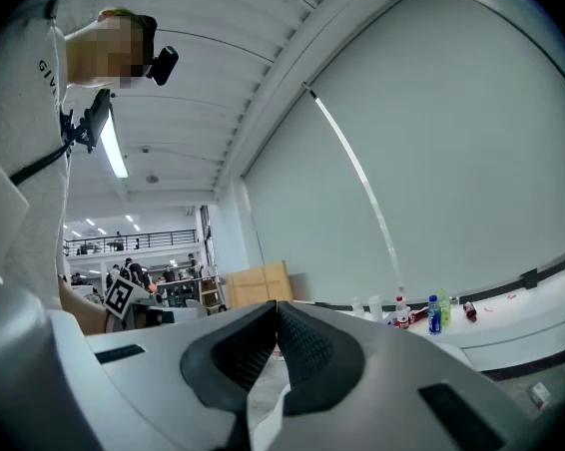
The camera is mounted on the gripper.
(1) Say the depth of the surface at (273, 225). Report lengths in centimeters.
Solution: about 203 cm
(2) What is the depth value of the surface at (231, 174), in centimeters?
Solution: about 267 cm
(3) Which is further off, the surface at (351, 123) or the surface at (254, 146)?
Solution: the surface at (254, 146)
(4) What distance is the surface at (248, 174) from the camera at, in centimeters?
Solution: about 255 cm
